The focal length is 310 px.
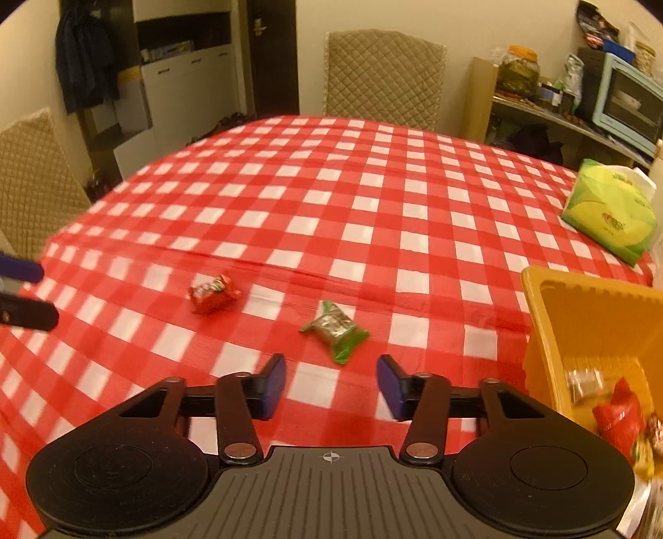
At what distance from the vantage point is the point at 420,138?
0.49 metres

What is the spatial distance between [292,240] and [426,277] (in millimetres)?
127

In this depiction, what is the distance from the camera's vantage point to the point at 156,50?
5.312ft

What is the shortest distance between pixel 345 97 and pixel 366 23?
14.83 inches

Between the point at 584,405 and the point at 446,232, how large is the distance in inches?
8.39

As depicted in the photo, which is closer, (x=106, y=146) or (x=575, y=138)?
(x=575, y=138)

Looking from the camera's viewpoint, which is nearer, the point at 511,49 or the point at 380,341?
the point at 380,341

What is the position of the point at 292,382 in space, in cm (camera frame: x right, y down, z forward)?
(-2.5, 6.2, 19.2)

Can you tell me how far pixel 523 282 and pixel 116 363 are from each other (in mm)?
293

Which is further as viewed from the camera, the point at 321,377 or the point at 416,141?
the point at 416,141

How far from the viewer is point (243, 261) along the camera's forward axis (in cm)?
26.3

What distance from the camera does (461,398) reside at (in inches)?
3.25

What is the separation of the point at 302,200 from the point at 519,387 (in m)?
0.28

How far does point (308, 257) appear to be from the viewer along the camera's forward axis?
0.891 feet

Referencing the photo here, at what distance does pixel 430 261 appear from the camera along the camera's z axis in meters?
0.27

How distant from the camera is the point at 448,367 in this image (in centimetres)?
19.6

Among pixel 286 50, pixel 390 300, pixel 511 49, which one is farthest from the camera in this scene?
pixel 286 50

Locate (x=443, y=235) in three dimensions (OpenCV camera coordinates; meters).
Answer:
(0.113, -0.051, 0.296)

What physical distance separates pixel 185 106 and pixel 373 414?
8.730ft

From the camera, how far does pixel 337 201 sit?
1.105ft

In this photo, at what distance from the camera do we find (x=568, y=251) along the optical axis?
287 mm

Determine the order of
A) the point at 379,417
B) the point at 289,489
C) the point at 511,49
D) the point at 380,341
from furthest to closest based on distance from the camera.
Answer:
the point at 511,49 → the point at 380,341 → the point at 379,417 → the point at 289,489

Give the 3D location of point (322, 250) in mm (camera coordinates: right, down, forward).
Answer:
(-8, -32, 278)
